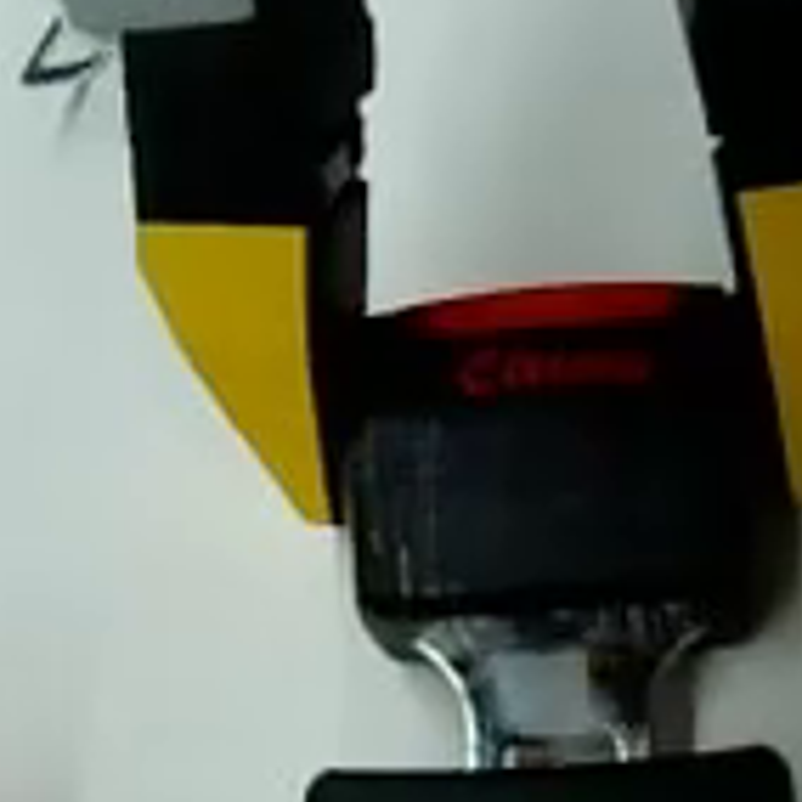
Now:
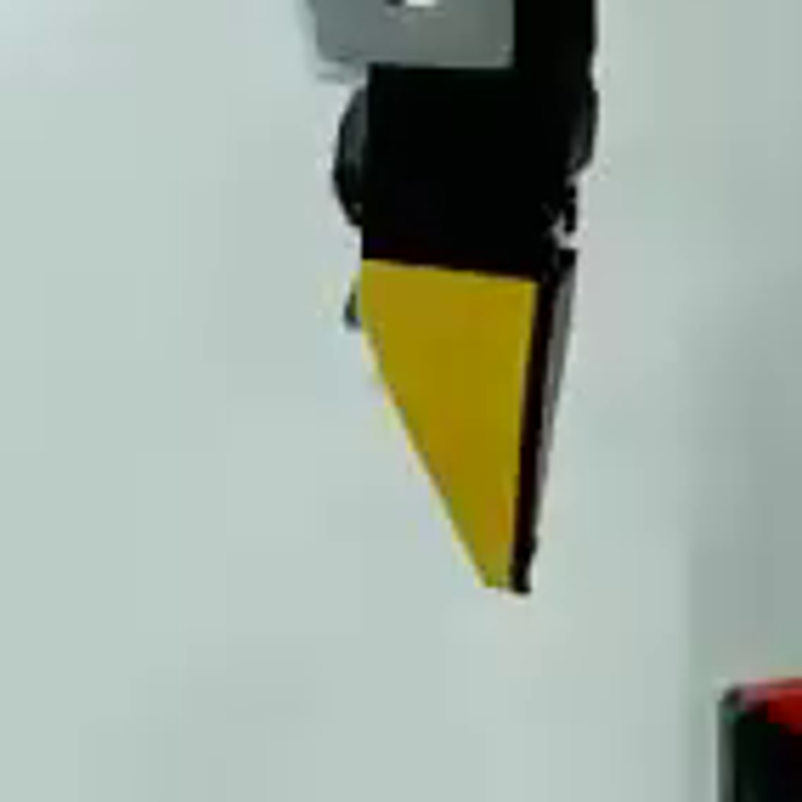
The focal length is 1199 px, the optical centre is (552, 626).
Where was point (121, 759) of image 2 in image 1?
out of view
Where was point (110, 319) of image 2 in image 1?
out of view
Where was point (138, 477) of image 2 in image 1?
out of view
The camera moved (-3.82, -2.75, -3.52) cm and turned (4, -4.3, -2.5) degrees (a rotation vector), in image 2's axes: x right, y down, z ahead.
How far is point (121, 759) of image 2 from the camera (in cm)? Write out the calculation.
Match in image 1: out of view, so can't triangulate
Estimated depth ~ 22.7 cm
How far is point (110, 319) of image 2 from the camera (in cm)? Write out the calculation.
Match in image 1: out of view, so can't triangulate
Estimated depth ~ 29.0 cm
